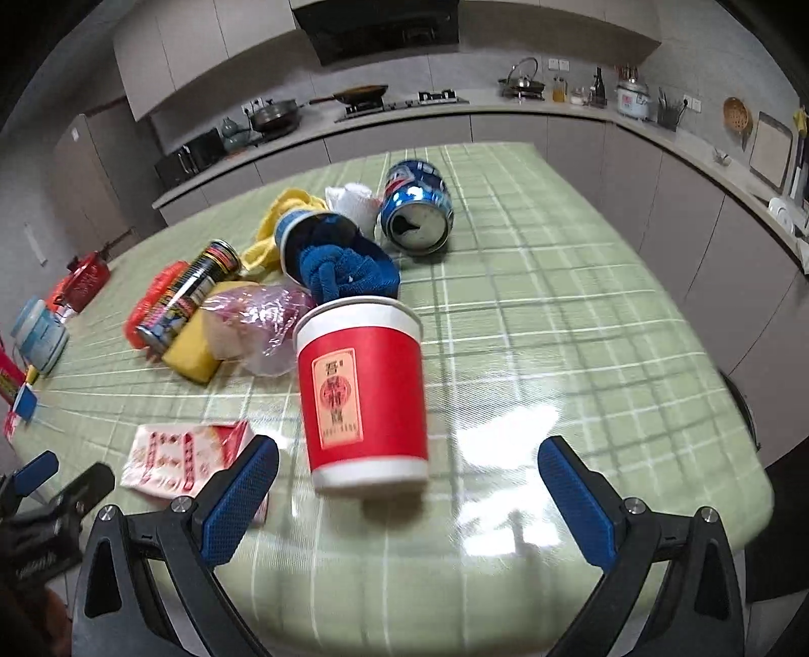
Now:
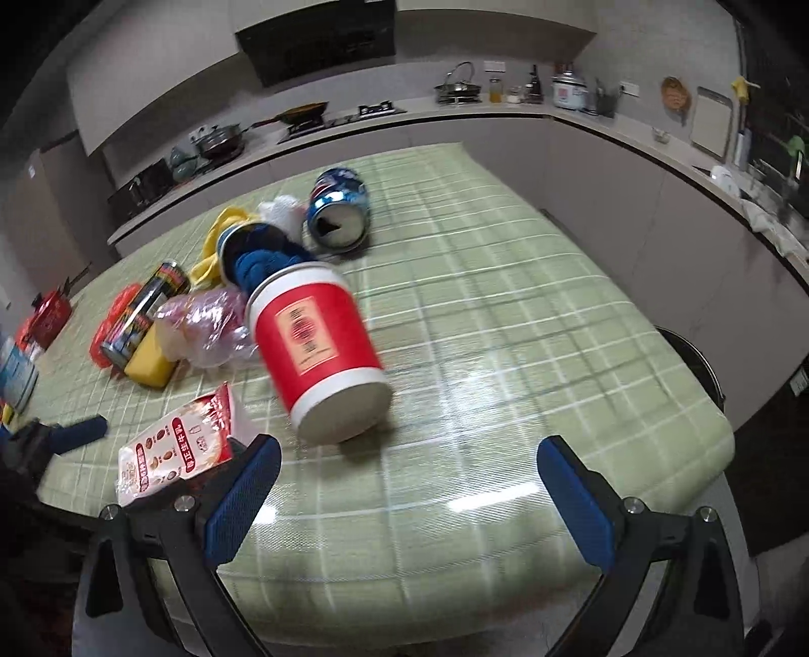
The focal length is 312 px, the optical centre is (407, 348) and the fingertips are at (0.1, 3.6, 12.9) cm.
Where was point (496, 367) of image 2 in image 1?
[581, 414]
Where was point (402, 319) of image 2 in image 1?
[485, 346]
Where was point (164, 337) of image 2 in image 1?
[212, 330]
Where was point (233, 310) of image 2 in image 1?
[298, 311]
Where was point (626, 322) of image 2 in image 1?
[700, 376]
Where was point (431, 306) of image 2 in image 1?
[515, 334]
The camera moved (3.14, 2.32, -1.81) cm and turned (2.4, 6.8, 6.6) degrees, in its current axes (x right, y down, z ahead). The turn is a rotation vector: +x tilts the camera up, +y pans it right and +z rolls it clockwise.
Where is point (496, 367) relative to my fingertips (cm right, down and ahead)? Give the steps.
Same point in image 1: (581, 414)
Lens distortion: too large to triangulate
Depth by eye ≈ 18.7 cm
Right of the camera ≈ 5.5 cm
Down from the camera ≈ 1.2 cm
Offset = (right, down, depth) − fingertips = (5.5, 1.2, 18.7) − (0.1, 3.6, 12.9) = (5.4, -2.4, 5.8) cm
Between the fingers? no
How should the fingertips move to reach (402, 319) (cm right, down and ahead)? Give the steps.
Same point in image 1: (485, 346)
Lens distortion: small
Corrected for the turn = (485, 346) rotated by (-2.4, -6.8, -6.6) degrees = (447, 352)
Parallax in x = 447 − 402 = 45 px
Pixels from centre = 447 − 407 = 40 px
Depth = (focal length × move right − pixels from centre × move ahead) ÷ parallax = (312 × 3.14 − 40 × (-1.81)) ÷ 45 = (979.68 − (-72.4)) ÷ 45 = 1052.08 ÷ 45 = 23.4 cm
Right of the camera = (x − centre x) × depth ÷ focal length = (402 − 407) × 23.4 ÷ 312 = -0.4 cm
Down from the camera = (y − centre y) × depth ÷ focal length = (319 − 348) × 23.4 ÷ 312 = -2.2 cm
Offset = (right, down, depth) − fingertips = (-0.4, -2.2, 23.4) − (0.1, 3.6, 12.9) = (-0.5, -5.8, 10.5) cm
Between the fingers? no
